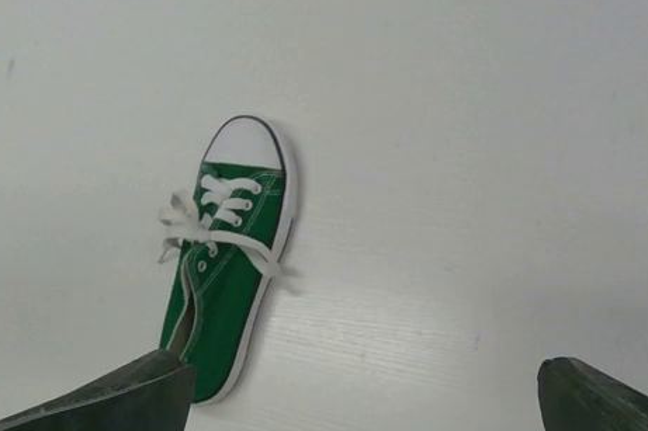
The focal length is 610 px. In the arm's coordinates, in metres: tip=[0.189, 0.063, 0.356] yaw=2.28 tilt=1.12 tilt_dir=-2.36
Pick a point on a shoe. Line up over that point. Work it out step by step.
Shoe: pixel (225, 229)
Going straight down, the gripper lands at: (436, 410)
Gap right in the picture ≈ -0.172 m
Gap up in the picture ≈ 0.149 m
Picture right, in the arm's axes = (cos(yaw), sin(yaw)) = (cos(2.28), sin(2.28)) = (-0.651, 0.759)
Picture up, in the arm's axes = (-sin(yaw), cos(yaw)) = (-0.759, -0.651)
Move = gap right * picture right + gap up * picture up = -0.172 * (-0.651, 0.759) + 0.149 * (-0.759, -0.651) = (-0.001, -0.228) m
New position = tip + move = (0.189, 0.063) + (-0.001, -0.228) = (0.188, -0.165) m
Distance to move = sqrt((-0.001)^2 + (-0.228)^2) = 0.228 m
Lined up to begin with (within 0.02 m)? 0.228 >= 0.02, so no
